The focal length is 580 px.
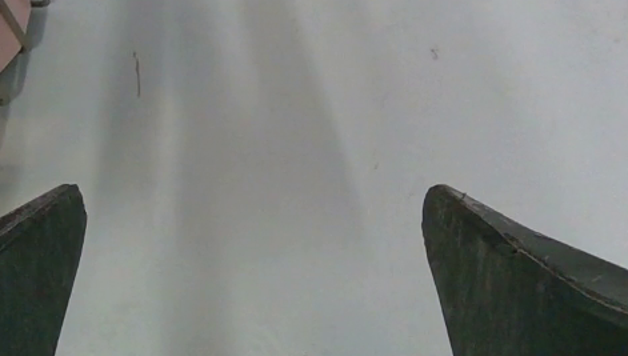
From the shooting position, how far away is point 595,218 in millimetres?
247

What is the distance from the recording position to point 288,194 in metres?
0.241

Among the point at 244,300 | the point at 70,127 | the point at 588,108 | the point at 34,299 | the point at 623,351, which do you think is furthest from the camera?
the point at 588,108

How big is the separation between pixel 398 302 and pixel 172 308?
0.085 metres

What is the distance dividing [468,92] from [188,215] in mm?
138

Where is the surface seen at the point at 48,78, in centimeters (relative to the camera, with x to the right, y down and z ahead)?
(-12.5, -4.7, 25.5)

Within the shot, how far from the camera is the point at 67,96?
9.92 inches

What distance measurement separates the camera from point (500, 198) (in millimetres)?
247

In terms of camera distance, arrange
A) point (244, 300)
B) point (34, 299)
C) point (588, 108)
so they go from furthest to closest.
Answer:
point (588, 108)
point (244, 300)
point (34, 299)

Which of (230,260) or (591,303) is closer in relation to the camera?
(591,303)

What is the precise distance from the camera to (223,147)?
0.247 metres

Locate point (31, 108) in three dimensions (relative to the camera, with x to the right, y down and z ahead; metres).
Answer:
(-0.129, -0.031, 0.248)

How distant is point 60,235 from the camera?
12.9 cm

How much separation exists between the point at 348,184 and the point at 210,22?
0.352 ft

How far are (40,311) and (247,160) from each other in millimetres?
136

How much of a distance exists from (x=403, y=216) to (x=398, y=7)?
111mm

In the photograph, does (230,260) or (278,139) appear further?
(278,139)

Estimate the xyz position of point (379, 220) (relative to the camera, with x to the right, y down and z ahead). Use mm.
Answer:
(26, 17, 239)

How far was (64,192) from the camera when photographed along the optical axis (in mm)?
135

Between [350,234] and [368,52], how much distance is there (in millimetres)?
91

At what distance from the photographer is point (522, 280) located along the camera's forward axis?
0.323 ft

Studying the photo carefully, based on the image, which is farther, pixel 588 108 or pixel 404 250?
pixel 588 108

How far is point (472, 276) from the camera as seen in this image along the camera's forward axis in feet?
0.393
